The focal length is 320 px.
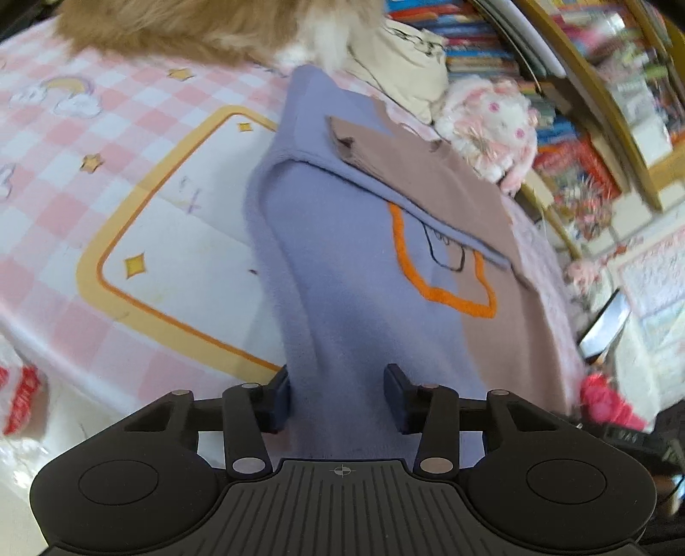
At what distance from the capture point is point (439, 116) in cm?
47.4

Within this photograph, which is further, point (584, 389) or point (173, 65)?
point (584, 389)

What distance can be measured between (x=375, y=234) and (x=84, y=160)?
0.217m

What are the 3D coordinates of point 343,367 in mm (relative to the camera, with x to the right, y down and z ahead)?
(0, 38, 167)

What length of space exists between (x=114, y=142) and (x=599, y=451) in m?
0.280

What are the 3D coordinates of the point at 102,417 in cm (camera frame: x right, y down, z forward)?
(-10.8, 5.4, 10.5)

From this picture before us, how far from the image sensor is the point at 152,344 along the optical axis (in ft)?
0.436

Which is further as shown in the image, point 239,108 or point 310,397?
point 239,108

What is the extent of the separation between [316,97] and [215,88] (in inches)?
3.85

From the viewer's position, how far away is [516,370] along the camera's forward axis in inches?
11.10

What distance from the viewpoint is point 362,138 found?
0.881 ft

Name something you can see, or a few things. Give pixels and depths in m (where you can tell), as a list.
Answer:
- fluffy ginger cat (205, 25)
- soft knitted sweater (342, 264): 0.200 m
- pink-and-white checked tablecloth (127, 127): 0.167 m

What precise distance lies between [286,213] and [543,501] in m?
0.196

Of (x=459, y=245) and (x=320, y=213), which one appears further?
(x=459, y=245)

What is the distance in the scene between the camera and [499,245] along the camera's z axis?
1.183 ft

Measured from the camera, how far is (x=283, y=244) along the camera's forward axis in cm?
18.7

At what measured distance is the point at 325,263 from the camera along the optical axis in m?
0.193

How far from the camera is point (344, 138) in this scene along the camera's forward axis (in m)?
0.253
